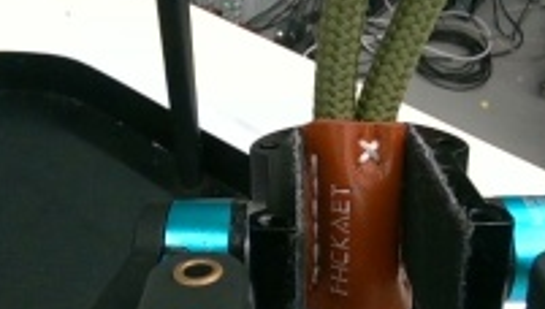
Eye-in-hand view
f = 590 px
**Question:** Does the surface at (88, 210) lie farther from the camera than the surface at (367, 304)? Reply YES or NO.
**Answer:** YES.

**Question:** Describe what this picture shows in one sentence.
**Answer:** A gripper holds a brown leather piece with a green cord coming out of its top, above a black tray and a white surface, with tangled cables in the background.

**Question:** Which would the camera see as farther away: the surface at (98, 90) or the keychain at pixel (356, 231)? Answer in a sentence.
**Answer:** Comparing the keychain at pixel (356, 231) and the surface at (98, 90), the more distant object is the surface at (98, 90).

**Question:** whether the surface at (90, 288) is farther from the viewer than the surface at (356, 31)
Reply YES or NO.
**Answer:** YES.

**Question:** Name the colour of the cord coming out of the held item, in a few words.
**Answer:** Olive green

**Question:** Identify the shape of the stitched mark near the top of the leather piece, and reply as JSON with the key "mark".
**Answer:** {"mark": "X-shaped cross"}

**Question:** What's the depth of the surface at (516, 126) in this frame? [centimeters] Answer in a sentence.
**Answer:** In this image, the depth of the surface at (516, 126) is roughly 135.1 cm.

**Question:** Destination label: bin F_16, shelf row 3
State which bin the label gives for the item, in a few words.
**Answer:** Bin F_16

